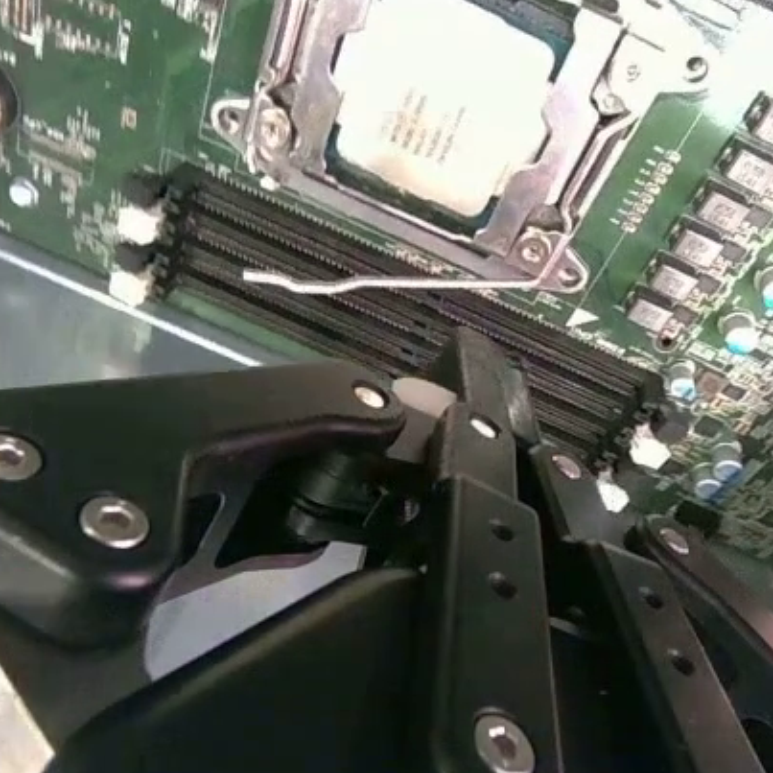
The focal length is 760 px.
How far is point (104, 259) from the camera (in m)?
0.226
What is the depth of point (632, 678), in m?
0.081
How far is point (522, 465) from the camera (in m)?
0.126
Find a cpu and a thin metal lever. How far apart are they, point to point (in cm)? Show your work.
Cpu: at (438, 94), depth ≈ 16.9 cm
Thin metal lever: at (390, 279), depth ≈ 20.8 cm
Difference across the image ≈ 3.7 cm
Depth difference = 20.8 - 16.9 = 3.9 cm
Straight-line distance = sqrt(difference across the image^2 + depth difference^2) = sqrt(3.7^2 + 3.9^2) = 5.4 cm
